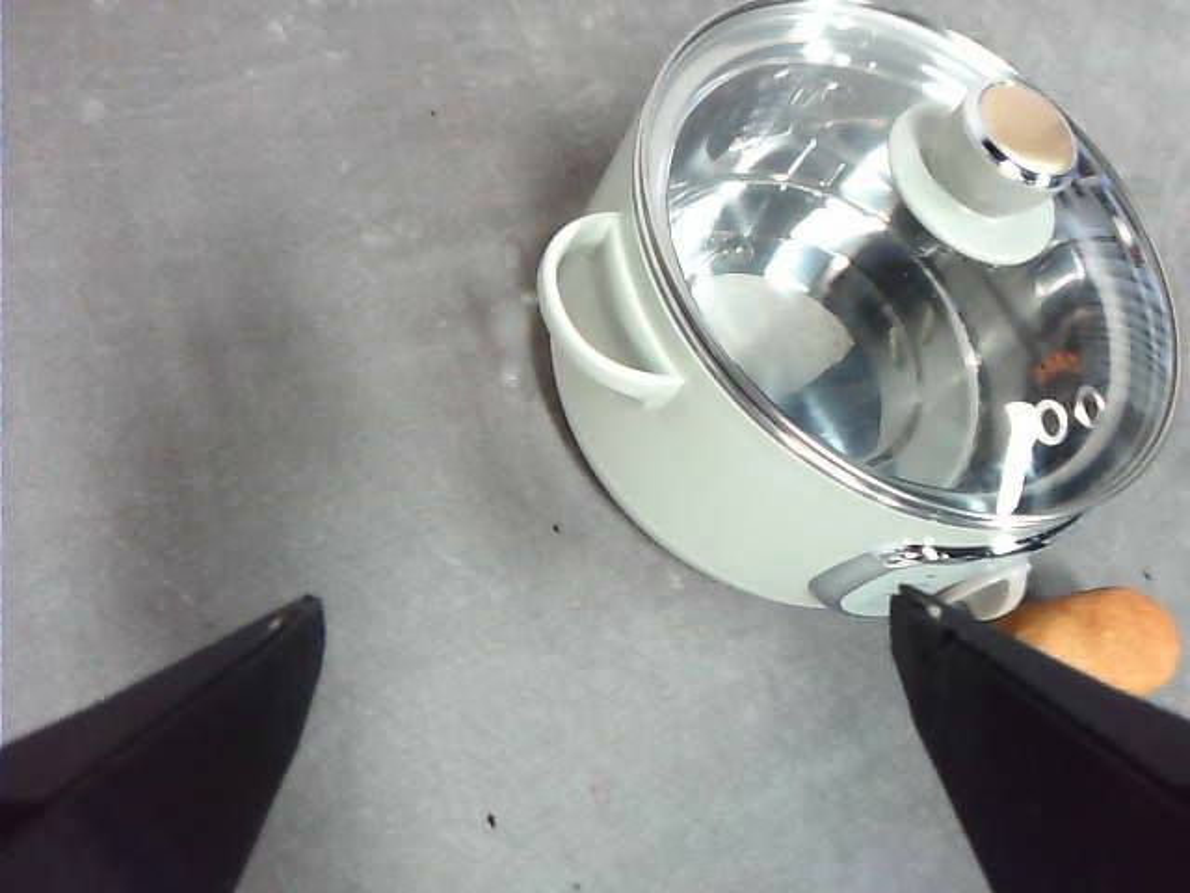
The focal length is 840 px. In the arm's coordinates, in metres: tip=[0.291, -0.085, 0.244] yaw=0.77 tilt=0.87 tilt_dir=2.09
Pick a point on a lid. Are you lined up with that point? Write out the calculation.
Lid: pixel (902, 259)
Spot straight below the gripper: (445, 780)
Offset right in the picture ≈ 0.206 m
Offset up in the picture ≈ 0.248 m
Picture right, in the arm's axes = (cos(yaw), sin(yaw)) = (cos(0.77), sin(0.77)) = (0.718, 0.696)
Picture up, in the arm's axes = (-sin(yaw), cos(yaw)) = (-0.696, 0.718)
Move = offset right · picture right + offset up · picture up = 0.206 · (0.718, 0.696) + 0.248 · (-0.696, 0.718) = (-0.025, 0.321) m
New position = tip + move = (0.291, -0.085) + (-0.025, 0.321) = (0.266, 0.236) m
Length of the move = √((-0.025)² + 0.321²) = 0.322 m
Lined up (within 0.02 m)? 0.322 ≥ 0.02, so no
